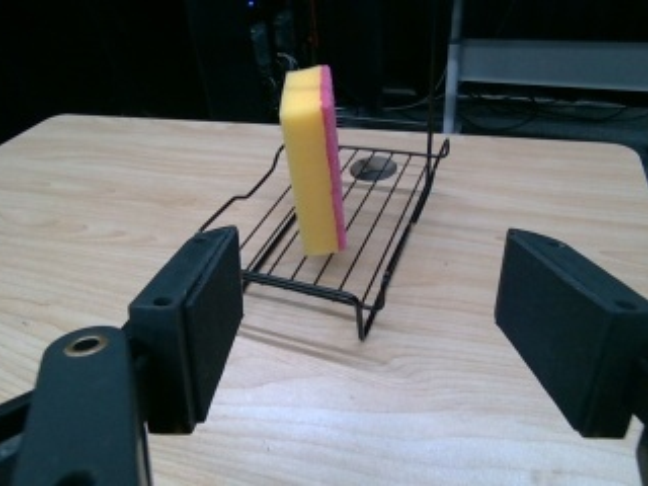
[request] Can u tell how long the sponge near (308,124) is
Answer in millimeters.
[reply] roughly 125 millimeters
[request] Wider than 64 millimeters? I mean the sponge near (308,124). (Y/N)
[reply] N
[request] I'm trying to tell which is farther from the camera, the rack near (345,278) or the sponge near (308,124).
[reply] the rack
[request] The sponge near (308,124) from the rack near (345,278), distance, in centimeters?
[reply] roughly 13.4 centimeters
